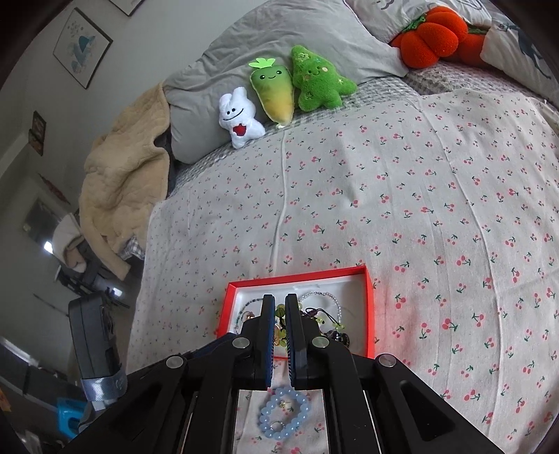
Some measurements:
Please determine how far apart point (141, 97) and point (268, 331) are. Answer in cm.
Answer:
Just about 128cm.
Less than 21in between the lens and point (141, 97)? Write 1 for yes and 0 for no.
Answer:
0
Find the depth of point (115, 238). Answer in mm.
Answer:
Roughly 919mm.
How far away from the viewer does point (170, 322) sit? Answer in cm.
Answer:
I'd estimate 39cm.
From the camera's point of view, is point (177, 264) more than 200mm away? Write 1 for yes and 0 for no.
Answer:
1
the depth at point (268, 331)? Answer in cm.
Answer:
Close to 9cm.
